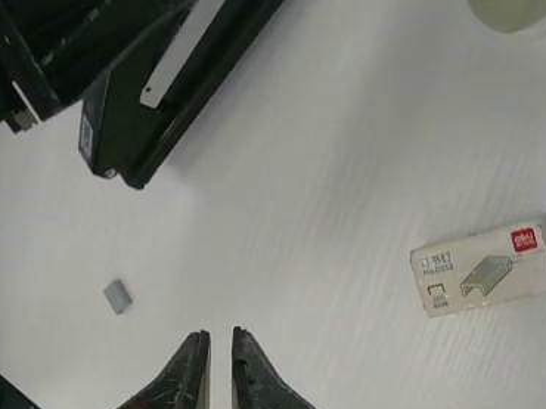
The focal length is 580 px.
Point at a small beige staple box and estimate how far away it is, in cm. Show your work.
Pixel: (498, 266)
Edge pixels: (476, 235), (493, 303)
Size in pixels = sqrt((493 - 476)^2 + (303 - 235)^2) = 70 px
True size: about 2.9 cm
Depth = focal length * true size / size in pixels = 580 * 2.9 / 70 = 24.0 cm
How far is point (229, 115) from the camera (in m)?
0.323
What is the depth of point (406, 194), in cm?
26.9
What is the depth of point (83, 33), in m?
0.218
